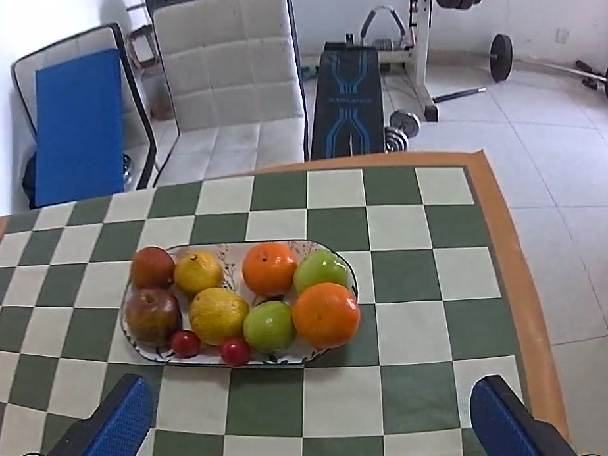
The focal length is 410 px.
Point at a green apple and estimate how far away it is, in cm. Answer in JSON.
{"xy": [267, 324], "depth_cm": 39.4}
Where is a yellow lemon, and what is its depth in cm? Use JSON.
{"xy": [216, 312], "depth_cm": 39.7}
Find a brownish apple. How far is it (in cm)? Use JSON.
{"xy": [154, 315], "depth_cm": 40.3}
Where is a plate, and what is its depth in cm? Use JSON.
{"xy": [231, 255], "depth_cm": 49.2}
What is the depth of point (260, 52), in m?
1.016
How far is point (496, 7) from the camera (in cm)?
182.1
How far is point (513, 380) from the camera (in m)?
0.390
